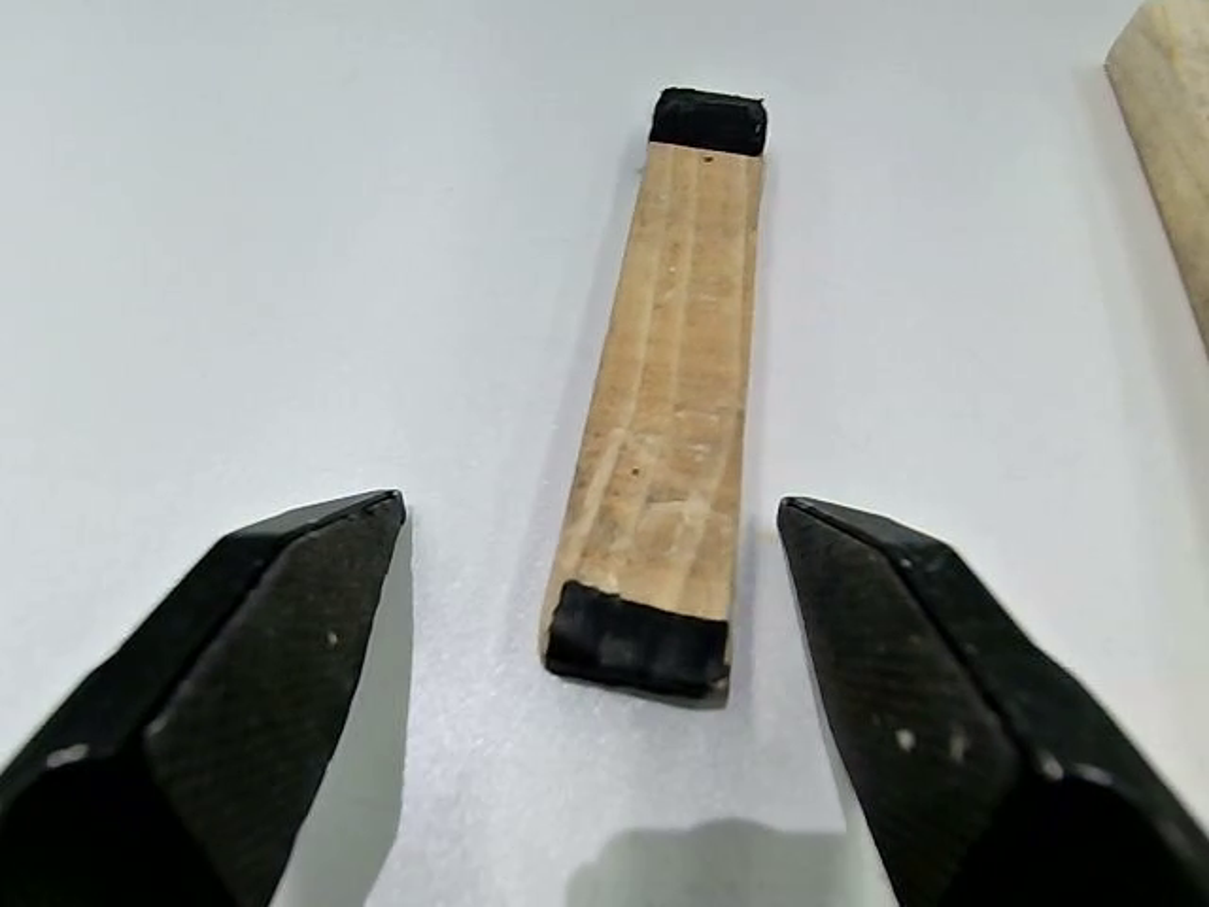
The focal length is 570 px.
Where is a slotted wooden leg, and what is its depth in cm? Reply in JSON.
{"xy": [639, 594], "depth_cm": 8.3}
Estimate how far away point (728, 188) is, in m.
0.119
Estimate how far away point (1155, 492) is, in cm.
10.1
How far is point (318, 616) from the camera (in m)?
0.074
